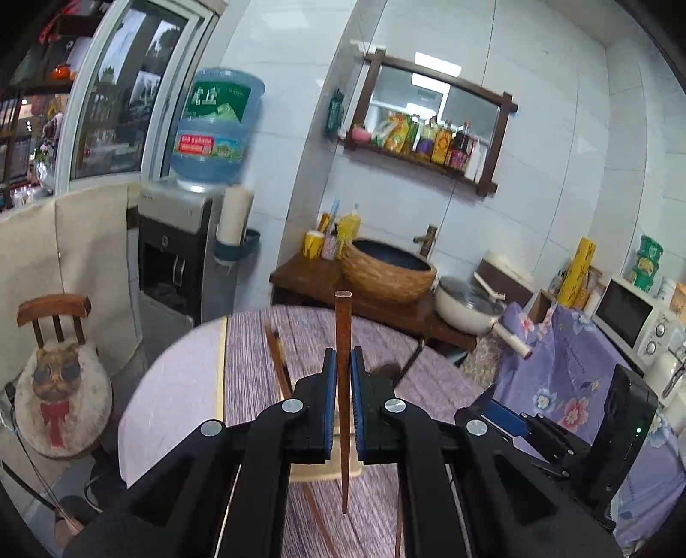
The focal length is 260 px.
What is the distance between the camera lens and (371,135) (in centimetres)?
101.5

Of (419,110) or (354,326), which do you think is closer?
(354,326)

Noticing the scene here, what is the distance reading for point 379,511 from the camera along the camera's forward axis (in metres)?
0.276

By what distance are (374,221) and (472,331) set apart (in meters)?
0.679

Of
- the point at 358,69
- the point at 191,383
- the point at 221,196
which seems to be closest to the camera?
the point at 191,383

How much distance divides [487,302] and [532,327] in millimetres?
222

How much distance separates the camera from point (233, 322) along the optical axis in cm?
58.6

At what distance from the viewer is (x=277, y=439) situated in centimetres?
6.2

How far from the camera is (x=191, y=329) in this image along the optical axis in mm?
791

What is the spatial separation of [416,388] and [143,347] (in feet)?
3.594

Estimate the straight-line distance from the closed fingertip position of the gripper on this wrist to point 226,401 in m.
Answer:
0.362

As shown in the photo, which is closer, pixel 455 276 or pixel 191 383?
pixel 191 383

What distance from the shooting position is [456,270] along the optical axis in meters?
1.232

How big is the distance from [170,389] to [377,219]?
3.602 feet

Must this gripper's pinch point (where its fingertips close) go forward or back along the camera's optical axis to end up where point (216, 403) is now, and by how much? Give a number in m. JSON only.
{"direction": "forward", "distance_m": 0.246}

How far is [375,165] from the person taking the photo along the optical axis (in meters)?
1.135

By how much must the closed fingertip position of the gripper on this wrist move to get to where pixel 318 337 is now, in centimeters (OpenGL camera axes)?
(-6.3, -8.7, -50.9)

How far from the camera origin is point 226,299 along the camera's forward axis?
97.1 centimetres

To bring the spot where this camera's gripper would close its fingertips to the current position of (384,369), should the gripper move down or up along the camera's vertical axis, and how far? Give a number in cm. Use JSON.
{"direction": "down", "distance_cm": 6.1}

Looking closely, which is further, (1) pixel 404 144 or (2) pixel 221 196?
(1) pixel 404 144

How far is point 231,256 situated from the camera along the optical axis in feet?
2.484

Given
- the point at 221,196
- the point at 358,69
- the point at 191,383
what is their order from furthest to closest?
the point at 358,69 → the point at 221,196 → the point at 191,383

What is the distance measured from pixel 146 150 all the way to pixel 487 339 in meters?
1.425

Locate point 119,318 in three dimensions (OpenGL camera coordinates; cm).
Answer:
(-85.1, -11.4, -72.2)

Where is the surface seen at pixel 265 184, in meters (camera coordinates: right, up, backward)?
(-0.282, 0.370, -0.861)

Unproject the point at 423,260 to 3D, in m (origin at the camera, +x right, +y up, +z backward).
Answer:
(0.338, 0.117, -1.081)

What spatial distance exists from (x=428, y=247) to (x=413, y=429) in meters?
1.157
